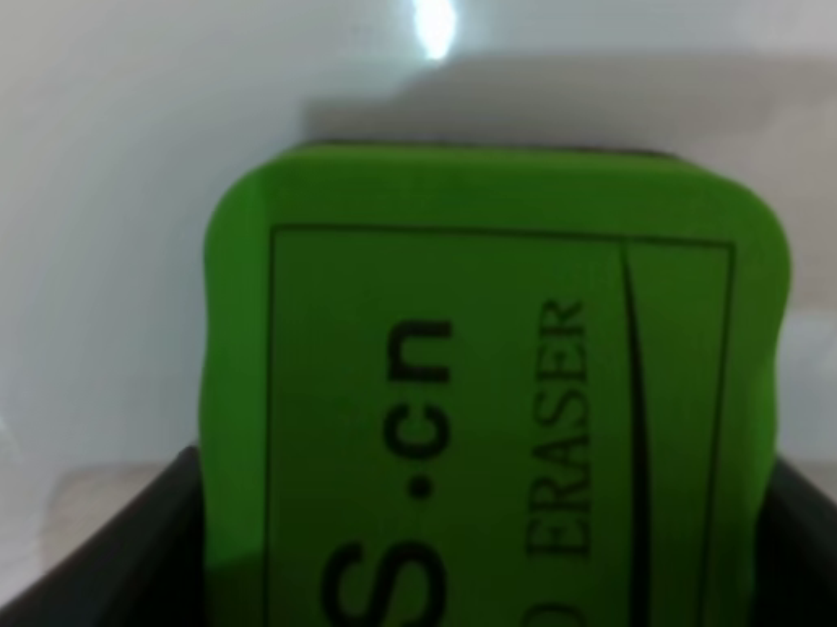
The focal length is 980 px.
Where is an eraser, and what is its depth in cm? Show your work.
Position in the image: (488, 385)
Opposite edges: (203, 385), (776, 385)
Size in pixels = 776 - 203 = 573 px
Actual size: about 5.1 cm
Depth = focal length * actual size / size in pixels = 980 * 5.1 / 573 = 8.7 cm
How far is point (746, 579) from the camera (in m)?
0.090
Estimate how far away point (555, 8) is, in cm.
10.6
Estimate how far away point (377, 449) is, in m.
0.088
